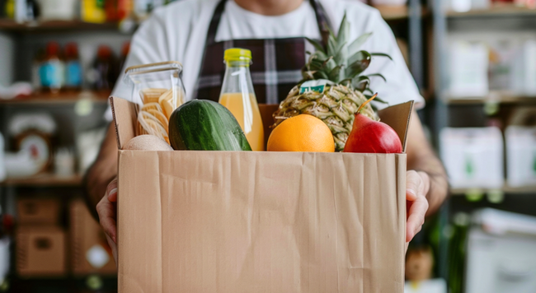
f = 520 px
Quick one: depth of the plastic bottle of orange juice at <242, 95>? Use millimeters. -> 696 mm
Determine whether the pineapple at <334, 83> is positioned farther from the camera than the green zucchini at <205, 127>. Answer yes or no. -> Yes
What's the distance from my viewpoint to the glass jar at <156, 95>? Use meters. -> 0.64 m
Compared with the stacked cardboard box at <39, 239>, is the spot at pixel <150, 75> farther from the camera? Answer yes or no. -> No
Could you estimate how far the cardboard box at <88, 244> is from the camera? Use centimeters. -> 178 cm
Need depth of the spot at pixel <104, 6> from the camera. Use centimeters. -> 185 cm
